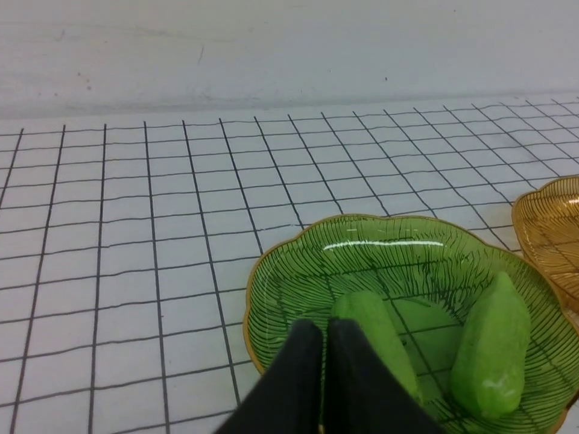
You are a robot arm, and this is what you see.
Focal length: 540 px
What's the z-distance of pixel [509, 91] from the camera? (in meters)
0.857 m.
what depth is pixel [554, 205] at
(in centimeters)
54.8 cm.
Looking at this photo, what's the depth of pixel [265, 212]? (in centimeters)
55.7 cm.
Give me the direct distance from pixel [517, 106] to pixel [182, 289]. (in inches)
23.8 in.
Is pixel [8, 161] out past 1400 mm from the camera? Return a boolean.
False
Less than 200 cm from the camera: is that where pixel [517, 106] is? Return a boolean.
True
